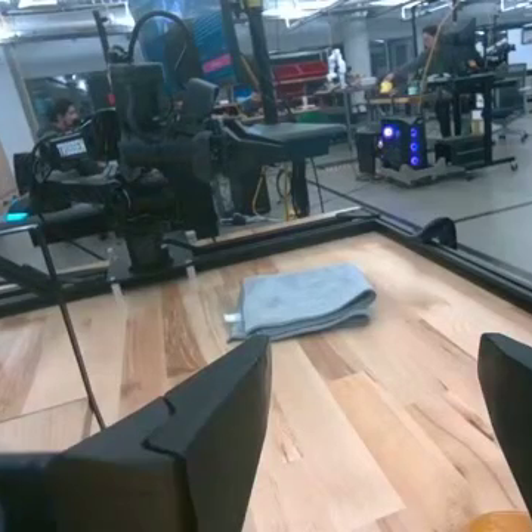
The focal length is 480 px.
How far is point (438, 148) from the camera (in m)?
4.61
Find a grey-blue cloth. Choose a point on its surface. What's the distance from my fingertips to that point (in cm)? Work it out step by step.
Where the fingertips would meet: at (376, 348), depth ≈ 10.9 cm
Grey-blue cloth: at (296, 303), depth ≈ 54.7 cm
Ahead = object depth - fingertip depth = 54.7 - 10.9 = 43.8 cm
Right of the fingertips ≈ -4.8 cm
Down from the fingertips ≈ 2.3 cm
Total distance = √(ahead² + right² + down²) = √(43.8² + (-4.8)² + 2.3²) = 44.1 cm
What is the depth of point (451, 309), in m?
0.52
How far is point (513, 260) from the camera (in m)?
2.79
